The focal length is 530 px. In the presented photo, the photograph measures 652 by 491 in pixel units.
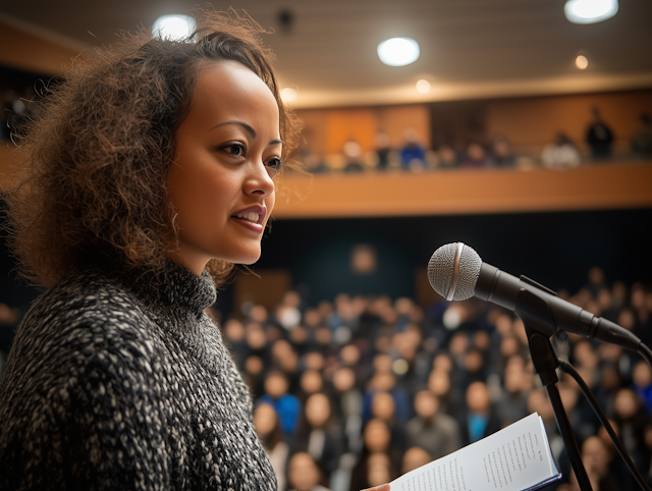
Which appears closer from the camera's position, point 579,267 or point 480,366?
point 480,366

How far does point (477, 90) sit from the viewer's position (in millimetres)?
8766

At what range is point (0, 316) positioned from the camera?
4641 millimetres

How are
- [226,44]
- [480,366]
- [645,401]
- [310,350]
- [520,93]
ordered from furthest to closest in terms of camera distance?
1. [520,93]
2. [310,350]
3. [480,366]
4. [645,401]
5. [226,44]

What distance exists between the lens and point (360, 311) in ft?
21.0

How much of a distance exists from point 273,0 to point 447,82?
3579mm

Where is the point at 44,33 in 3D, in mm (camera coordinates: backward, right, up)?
(-6578, -3486, 2629)

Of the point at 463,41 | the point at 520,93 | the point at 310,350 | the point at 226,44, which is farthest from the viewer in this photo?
the point at 520,93

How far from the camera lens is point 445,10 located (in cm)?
651

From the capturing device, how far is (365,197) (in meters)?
7.93

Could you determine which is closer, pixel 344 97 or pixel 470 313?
pixel 470 313

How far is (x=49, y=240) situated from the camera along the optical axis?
78 centimetres

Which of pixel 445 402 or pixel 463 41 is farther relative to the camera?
pixel 463 41

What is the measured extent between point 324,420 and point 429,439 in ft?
2.36

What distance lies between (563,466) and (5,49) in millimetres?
6903

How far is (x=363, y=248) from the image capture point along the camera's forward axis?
30.2ft

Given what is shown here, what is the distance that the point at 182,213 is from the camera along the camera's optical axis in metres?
0.78

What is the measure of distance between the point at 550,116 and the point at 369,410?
263 inches

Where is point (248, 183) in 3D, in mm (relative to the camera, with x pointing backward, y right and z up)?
(-806, -118, 93)

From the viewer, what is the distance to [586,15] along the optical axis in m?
6.20

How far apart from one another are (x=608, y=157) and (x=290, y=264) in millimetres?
5152

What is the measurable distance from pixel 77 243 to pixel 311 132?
8.61m

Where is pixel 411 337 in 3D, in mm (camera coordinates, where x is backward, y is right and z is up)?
(-4852, 776, -842)
